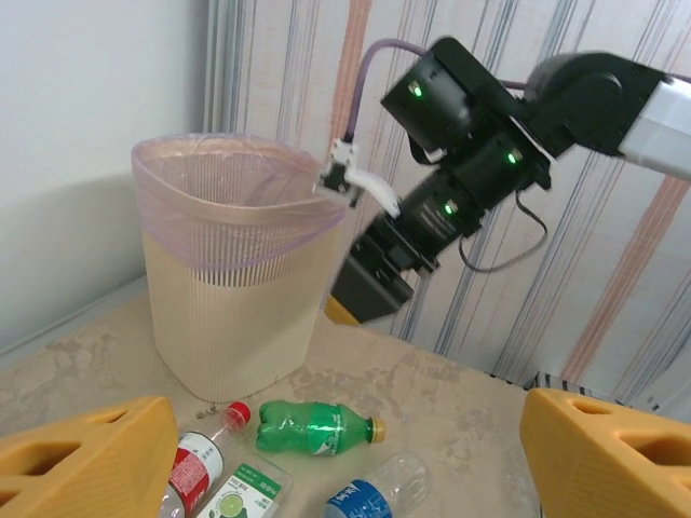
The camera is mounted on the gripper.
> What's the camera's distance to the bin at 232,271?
46.5 cm
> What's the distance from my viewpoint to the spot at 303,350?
65.3 cm
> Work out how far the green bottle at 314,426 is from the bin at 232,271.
21.3 cm
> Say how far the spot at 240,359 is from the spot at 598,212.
57.5 cm
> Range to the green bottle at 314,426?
50.6 cm
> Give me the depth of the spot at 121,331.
66.1 cm
